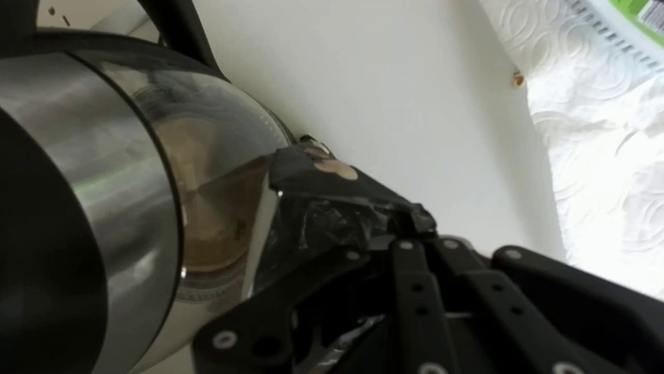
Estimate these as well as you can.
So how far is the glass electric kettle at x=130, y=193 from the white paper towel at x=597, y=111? About 27.3 centimeters, straight-line.
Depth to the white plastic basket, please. Depth: 23.2 centimeters.
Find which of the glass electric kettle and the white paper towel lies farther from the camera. The white paper towel is the farther one.
